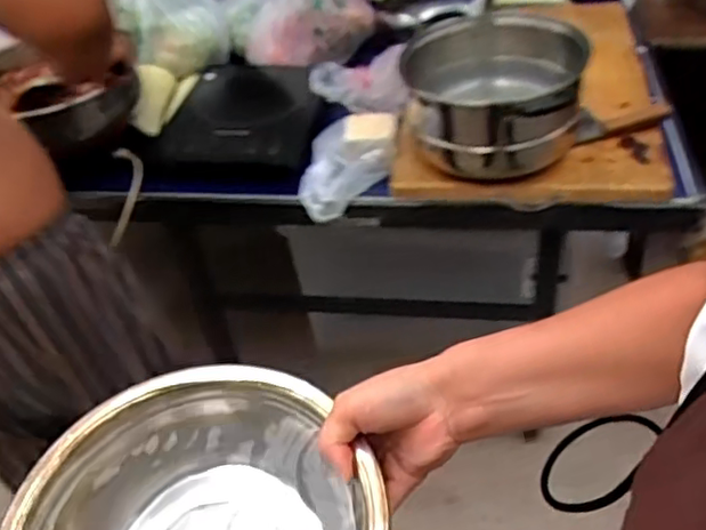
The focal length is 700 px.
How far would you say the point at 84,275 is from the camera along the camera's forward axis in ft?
2.935

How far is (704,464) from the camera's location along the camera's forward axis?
0.882 feet

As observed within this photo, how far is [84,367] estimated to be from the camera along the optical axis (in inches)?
36.95

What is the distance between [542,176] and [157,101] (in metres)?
0.713

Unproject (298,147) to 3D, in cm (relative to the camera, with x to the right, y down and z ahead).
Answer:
(-8.9, -18.9, 113.7)

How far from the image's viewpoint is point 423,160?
1.072 m

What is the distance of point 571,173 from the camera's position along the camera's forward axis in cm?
107.8

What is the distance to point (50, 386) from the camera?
3.067 ft

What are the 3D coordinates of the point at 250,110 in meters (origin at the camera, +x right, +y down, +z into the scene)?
(-0.182, -0.274, 1.243)

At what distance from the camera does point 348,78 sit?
1.149 m

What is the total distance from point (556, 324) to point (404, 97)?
77.9 centimetres

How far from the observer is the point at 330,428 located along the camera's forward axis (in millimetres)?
449

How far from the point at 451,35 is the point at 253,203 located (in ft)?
1.394

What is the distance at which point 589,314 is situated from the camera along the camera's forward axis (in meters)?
0.464

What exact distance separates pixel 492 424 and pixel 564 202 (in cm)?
64.4

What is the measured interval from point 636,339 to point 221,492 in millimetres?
310

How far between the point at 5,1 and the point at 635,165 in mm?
846

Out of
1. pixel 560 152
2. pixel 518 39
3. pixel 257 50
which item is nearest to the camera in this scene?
pixel 560 152

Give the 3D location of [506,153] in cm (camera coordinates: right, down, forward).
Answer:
(22.6, -16.4, 103.3)

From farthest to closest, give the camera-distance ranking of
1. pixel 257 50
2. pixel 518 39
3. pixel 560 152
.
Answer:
pixel 257 50 → pixel 518 39 → pixel 560 152

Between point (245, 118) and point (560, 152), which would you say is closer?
point (560, 152)

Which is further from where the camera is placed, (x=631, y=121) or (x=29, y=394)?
(x=631, y=121)
